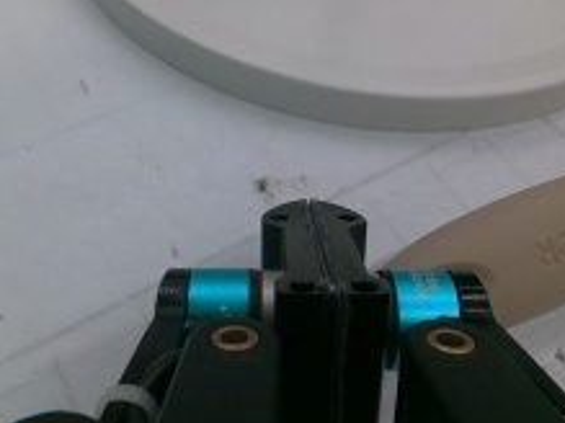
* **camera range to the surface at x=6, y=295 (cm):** 11.6
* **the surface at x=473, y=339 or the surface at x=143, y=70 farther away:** surface at x=143, y=70
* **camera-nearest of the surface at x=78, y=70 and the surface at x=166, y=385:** surface at x=166, y=385
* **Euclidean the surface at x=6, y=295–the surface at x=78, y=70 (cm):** 6.7
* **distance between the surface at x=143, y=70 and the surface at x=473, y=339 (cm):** 11.8
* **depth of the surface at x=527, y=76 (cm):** 15.1
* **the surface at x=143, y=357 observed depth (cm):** 7.6
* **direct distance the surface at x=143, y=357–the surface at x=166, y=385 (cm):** 0.6
